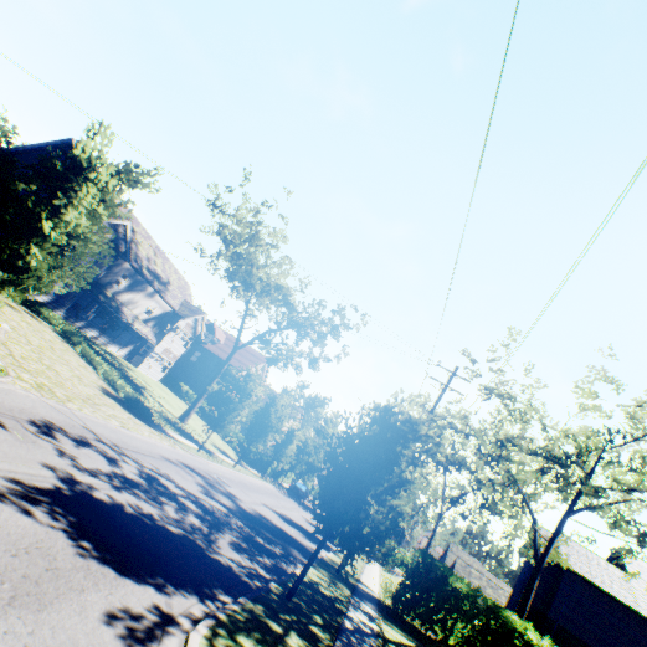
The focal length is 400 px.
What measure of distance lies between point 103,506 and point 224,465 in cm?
2043

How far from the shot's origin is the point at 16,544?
525 centimetres

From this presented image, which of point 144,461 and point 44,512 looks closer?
point 44,512

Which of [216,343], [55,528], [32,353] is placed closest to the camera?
[55,528]

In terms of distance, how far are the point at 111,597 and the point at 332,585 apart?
11857 millimetres

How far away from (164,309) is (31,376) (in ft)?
90.5

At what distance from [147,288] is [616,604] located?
43756 millimetres

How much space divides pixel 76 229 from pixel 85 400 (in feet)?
28.0

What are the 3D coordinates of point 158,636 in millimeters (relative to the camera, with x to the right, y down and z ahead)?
(-2272, 4325, 5377)

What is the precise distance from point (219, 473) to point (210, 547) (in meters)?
13.4

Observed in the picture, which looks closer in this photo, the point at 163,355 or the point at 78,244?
the point at 78,244

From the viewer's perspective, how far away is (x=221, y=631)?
21.0 feet

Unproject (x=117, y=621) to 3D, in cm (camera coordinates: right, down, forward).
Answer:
(-269, 391, 512)

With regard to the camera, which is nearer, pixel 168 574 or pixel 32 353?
pixel 168 574

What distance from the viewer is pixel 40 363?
56.3 feet

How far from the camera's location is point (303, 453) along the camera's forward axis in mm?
46076

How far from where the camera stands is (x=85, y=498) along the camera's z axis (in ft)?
26.3

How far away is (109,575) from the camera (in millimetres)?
6001

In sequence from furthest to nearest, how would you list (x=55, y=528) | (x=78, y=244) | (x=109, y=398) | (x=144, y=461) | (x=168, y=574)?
(x=109, y=398)
(x=144, y=461)
(x=78, y=244)
(x=168, y=574)
(x=55, y=528)

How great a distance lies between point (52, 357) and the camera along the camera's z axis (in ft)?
64.4

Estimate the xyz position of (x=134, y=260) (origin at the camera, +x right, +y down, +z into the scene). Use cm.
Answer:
(-1661, -549, 3564)

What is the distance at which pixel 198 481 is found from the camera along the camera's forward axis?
17.0 meters

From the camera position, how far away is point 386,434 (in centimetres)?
1078
